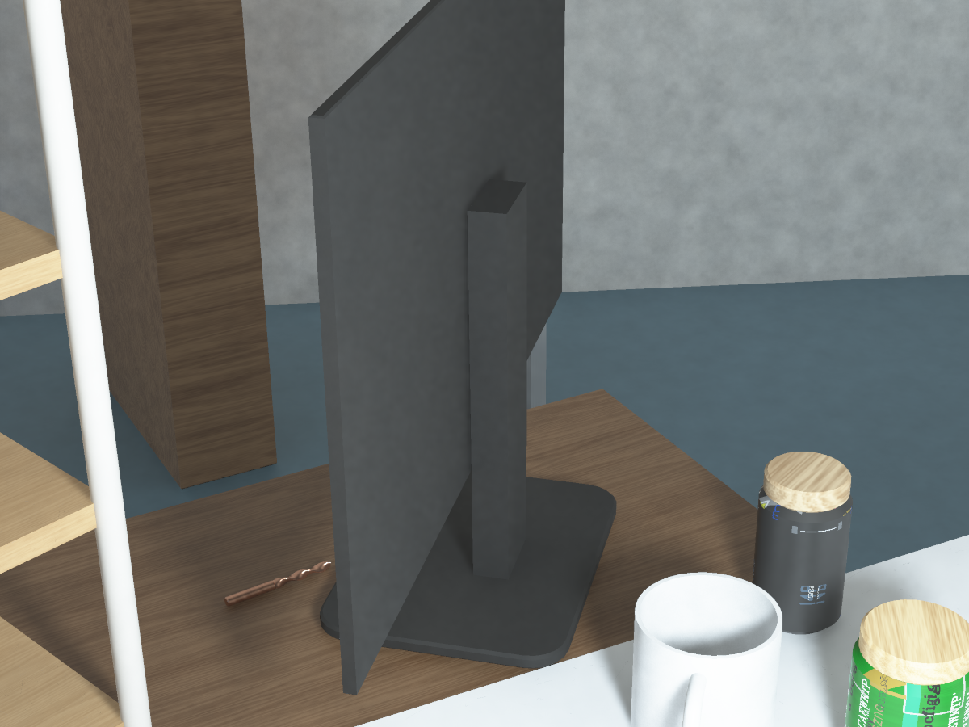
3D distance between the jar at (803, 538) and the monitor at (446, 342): 262 mm
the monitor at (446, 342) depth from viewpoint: 1043 mm
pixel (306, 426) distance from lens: 3078 mm
